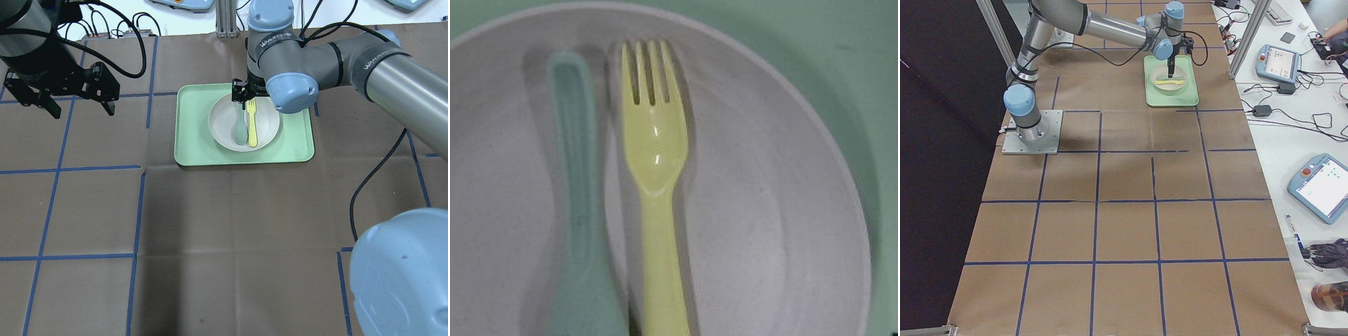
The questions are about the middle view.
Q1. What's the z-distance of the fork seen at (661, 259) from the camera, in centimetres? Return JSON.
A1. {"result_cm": 22.6}

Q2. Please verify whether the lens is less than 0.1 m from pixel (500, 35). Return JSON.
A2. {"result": false}

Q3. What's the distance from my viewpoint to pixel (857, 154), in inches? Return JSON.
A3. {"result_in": 9.1}

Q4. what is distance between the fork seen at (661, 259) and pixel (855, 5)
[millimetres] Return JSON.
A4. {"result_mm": 126}

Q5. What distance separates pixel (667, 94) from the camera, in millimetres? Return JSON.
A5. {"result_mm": 215}

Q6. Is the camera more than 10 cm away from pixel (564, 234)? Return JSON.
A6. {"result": true}

